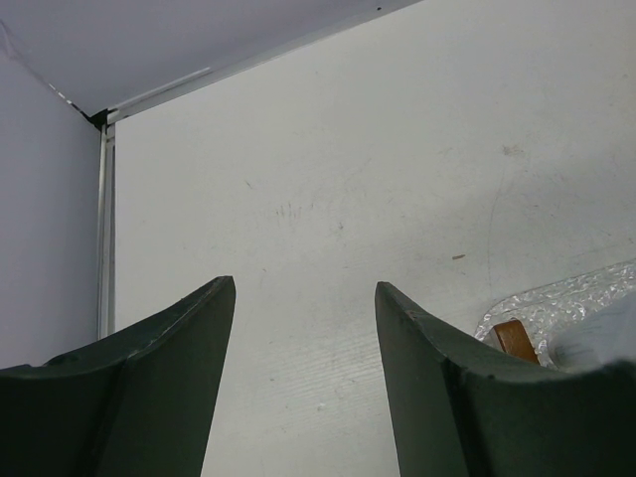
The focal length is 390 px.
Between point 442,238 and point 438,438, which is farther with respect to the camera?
point 442,238

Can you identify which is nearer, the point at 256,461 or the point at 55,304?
the point at 256,461

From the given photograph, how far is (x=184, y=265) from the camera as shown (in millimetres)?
460

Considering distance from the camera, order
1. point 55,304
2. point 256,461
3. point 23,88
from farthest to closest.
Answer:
point 23,88 > point 55,304 > point 256,461

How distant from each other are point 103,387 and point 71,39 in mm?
603

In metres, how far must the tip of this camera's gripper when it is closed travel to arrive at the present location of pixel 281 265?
0.279

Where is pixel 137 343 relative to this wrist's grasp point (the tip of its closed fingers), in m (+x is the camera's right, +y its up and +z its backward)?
(-0.034, -0.005, 0.065)

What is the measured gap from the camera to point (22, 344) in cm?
41.1

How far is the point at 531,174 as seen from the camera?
38.9 cm

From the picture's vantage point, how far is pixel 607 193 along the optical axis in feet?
1.192

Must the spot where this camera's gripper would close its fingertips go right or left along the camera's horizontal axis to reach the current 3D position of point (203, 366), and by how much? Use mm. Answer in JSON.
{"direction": "left", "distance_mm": 28}

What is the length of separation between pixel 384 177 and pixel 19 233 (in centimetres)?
42.1

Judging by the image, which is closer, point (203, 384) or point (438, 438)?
point (438, 438)

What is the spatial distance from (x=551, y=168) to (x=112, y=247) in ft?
1.726

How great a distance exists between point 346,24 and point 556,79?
27.8 cm

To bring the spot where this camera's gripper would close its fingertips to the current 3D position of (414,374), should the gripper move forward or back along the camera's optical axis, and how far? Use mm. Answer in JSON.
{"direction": "back", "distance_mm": 63}

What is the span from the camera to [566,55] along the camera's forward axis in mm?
426

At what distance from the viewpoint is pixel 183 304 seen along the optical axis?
0.367 ft

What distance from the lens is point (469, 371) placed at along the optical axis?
64 mm

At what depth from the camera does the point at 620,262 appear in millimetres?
339

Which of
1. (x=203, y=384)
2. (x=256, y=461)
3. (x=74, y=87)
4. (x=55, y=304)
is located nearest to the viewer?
(x=203, y=384)

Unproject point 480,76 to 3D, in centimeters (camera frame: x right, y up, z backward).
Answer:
(19.0, 19.2, -44.6)

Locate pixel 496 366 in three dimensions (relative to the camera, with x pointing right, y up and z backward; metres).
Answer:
(0.033, -0.022, -0.070)

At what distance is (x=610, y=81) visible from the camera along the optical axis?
402 millimetres

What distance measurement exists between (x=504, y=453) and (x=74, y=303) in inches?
21.75

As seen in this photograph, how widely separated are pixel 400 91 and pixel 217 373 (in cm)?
42.8

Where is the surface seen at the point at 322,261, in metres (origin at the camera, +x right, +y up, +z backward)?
(0.007, -0.020, -0.416)
